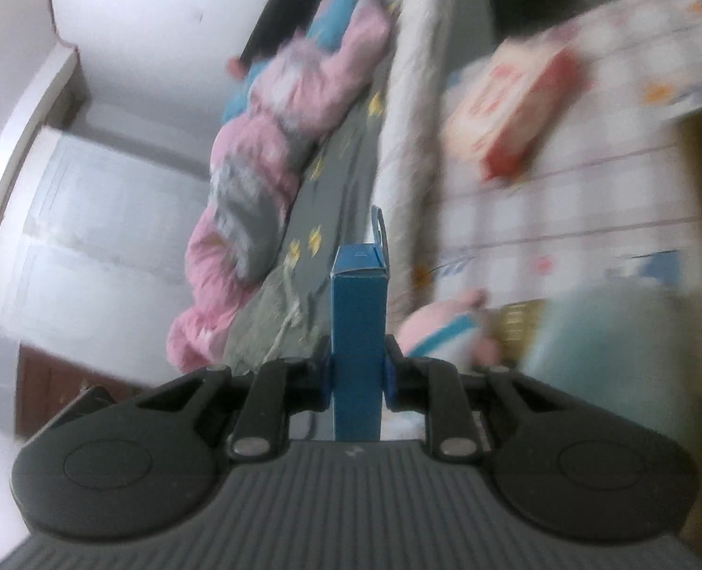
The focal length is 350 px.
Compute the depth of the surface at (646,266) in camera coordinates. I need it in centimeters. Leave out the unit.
21.1
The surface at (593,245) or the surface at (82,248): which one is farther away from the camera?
surface at (82,248)
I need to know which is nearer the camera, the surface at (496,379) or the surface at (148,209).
surface at (496,379)
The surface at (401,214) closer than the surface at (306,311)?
yes
